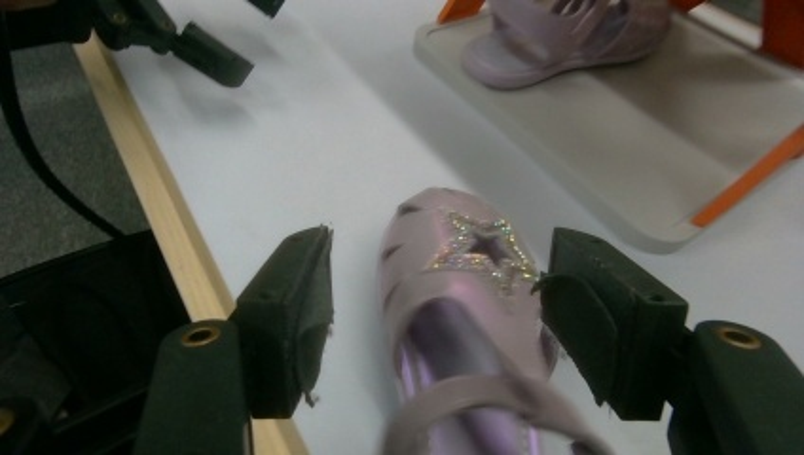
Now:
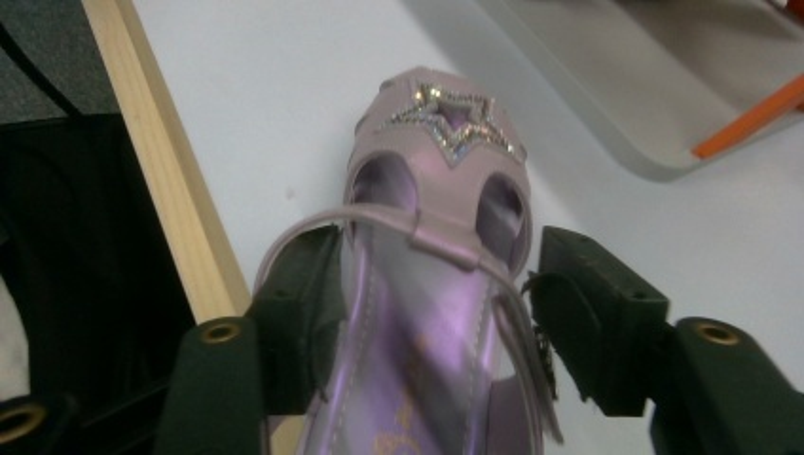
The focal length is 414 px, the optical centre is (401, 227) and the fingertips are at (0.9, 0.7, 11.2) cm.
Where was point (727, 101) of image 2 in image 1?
[718, 159]
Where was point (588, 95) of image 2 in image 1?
[584, 182]
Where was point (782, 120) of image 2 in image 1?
[778, 170]
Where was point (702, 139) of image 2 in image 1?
[700, 206]
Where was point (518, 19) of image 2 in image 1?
[507, 116]
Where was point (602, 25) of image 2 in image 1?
[584, 104]
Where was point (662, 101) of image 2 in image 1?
[655, 172]
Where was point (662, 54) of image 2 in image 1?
[648, 122]
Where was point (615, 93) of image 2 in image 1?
[608, 174]
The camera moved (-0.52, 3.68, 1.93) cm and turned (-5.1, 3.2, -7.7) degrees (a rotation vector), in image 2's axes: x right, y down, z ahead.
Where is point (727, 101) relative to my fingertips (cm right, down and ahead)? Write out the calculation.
Same point in image 1: (718, 159)
Lens distortion: small
With the camera's turn undone = (718, 159) rotated by (5.1, -3.2, 7.7) degrees = (695, 165)
Parallax in y = 165 - 101 = 64 px
Pixels from centre = 165 - 227 = -62 px
Depth = (focal length * move down - pixels from centre * move ahead) / parallax = (414 * 3.68 - (-62) * 1.93) / 64 = (1523.52 - (-119.66)) / 64 = 1643.18 / 64 = 25.7 cm
Right of the camera ≈ 20.5 cm
Down from the camera ≈ -7.9 cm
Offset = (right, down, depth) - fingertips = (20.5, -7.9, 25.7) - (0.9, 0.7, 11.2) = (19.6, -8.6, 14.5) cm
Is that point where the fingertips would close? no
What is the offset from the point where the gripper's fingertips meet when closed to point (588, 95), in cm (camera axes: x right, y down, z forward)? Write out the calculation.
Same point in image 1: (584, 182)
Lens distortion: small
With the camera's turn undone = (584, 182) rotated by (5.1, -3.2, 7.7) degrees = (566, 169)
Parallax in y = 169 - 95 = 74 px
Pixels from centre = 169 - 227 = -58 px
Depth = (focal length * move down - pixels from centre * move ahead) / parallax = (414 * 3.68 - (-58) * 1.93) / 74 = (1523.52 - (-111.94)) / 74 = 1635.46 / 74 = 22.1 cm
Right of the camera = (x - centre x) * depth / focal length = (588 - 401) * 22.1 / 414 = 10.0 cm
Down from the camera = (y - centre y) * depth / focal length = (95 - 227) * 22.1 / 414 = -7.0 cm
Offset = (right, down, depth) - fingertips = (10.0, -7.0, 22.1) - (0.9, 0.7, 11.2) = (9.1, -7.7, 10.9) cm
Is that point where the fingertips would close? no
